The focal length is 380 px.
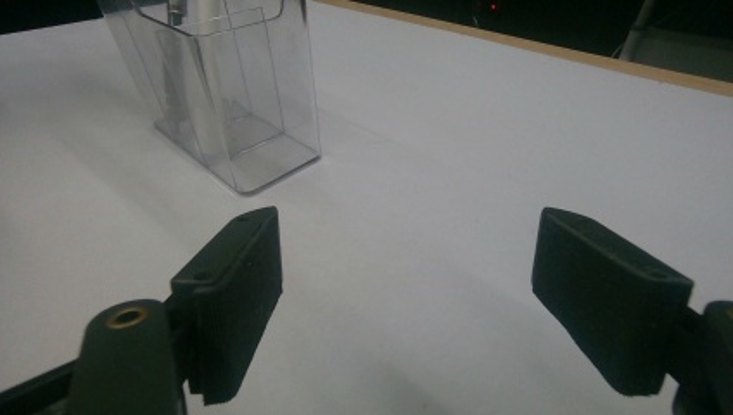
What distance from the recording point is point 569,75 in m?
0.342

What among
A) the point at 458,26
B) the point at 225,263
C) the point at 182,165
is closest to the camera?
the point at 225,263

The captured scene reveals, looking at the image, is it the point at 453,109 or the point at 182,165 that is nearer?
the point at 182,165

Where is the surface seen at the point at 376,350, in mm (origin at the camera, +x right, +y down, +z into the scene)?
(4, 54, 141)

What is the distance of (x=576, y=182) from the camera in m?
0.220

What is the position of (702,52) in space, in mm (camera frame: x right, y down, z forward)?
(1143, -526, 1271)

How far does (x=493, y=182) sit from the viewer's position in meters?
0.220

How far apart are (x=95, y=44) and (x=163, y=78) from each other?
1.014 ft

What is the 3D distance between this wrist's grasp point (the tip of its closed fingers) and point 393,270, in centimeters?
6.2

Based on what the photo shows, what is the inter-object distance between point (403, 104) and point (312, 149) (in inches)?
4.03

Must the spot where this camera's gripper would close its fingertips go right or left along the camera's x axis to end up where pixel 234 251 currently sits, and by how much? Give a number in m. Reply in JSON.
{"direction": "left", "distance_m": 0.032}

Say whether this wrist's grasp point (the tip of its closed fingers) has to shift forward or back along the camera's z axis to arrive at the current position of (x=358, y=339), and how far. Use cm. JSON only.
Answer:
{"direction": "forward", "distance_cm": 3.2}

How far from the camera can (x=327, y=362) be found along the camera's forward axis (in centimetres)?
13.8

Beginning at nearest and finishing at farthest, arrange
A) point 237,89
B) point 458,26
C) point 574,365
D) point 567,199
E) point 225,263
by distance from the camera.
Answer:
point 225,263 → point 574,365 → point 237,89 → point 567,199 → point 458,26

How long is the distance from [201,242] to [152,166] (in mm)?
84

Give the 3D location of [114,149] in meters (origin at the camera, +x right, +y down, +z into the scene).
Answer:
(-0.169, -0.039, 0.250)

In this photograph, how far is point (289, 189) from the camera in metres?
0.216

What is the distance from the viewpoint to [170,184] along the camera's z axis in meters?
0.221

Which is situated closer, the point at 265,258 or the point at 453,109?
the point at 265,258

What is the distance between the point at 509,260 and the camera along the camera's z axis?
0.572 feet

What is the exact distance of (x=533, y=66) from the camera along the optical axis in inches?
14.03

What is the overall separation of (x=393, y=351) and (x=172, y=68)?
0.165m

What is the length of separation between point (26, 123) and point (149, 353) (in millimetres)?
330

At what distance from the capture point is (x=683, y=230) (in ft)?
0.616

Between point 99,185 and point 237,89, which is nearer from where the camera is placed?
point 237,89

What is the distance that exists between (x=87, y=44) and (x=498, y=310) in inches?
19.65

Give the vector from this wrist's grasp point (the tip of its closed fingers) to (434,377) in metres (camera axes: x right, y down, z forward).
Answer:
(0.015, 0.054, 0.020)
